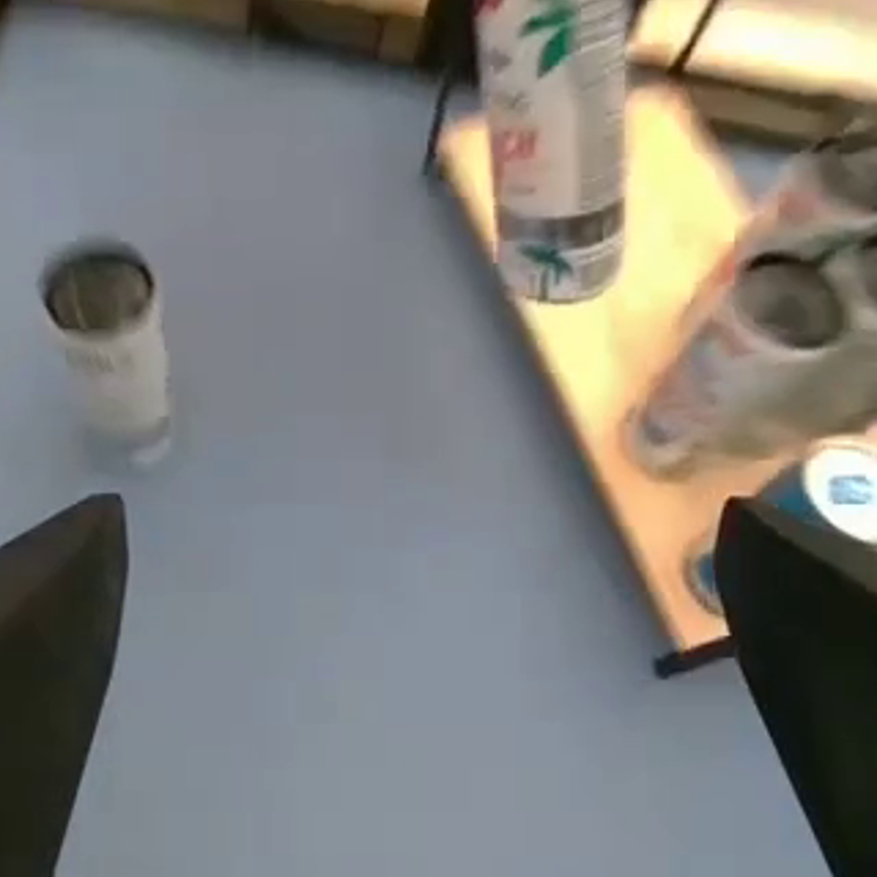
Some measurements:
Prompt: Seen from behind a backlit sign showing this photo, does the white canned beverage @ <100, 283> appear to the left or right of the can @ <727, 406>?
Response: right

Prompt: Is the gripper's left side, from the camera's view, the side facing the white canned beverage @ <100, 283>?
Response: yes

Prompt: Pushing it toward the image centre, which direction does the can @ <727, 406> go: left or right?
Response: left

